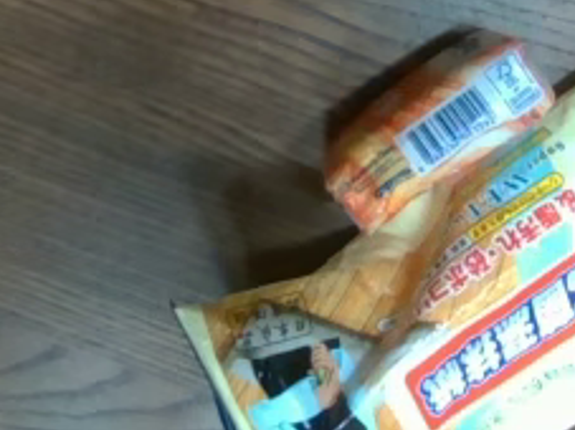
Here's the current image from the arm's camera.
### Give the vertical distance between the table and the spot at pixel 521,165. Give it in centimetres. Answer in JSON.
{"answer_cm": 3.1}

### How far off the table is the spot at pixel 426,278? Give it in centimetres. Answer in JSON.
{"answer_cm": 4.5}

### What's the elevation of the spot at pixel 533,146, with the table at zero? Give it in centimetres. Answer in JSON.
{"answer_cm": 2.8}

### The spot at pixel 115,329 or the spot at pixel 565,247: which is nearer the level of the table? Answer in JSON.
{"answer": "spot at pixel 115,329"}

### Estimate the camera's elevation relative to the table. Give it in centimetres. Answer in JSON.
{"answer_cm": 30.5}

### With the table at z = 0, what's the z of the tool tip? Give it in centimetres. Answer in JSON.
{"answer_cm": 21.8}

